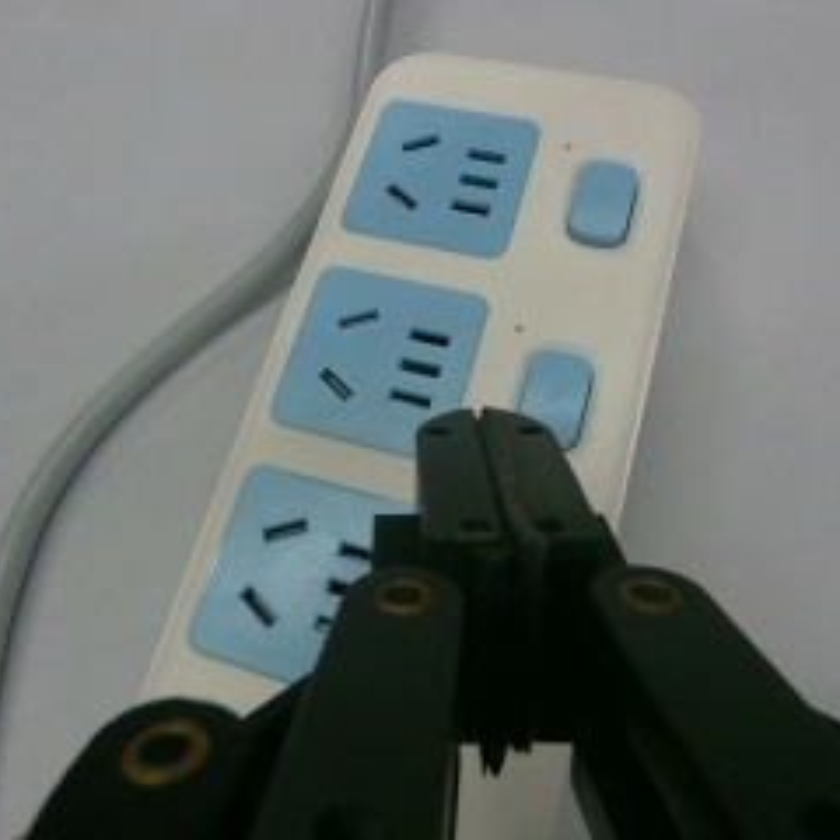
Q1. Please state where the blue switch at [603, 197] is relative to the camera as three numbers (x, y, z) in cm, using axes x forward, y left, z up.
A1. (14.7, -3.6, 4.3)

Q2. Where in 3D space is the power strip, relative to the camera? Use the camera axes x forward, y left, z up and give the answer in cm.
A2. (14.5, -1.2, 2.5)

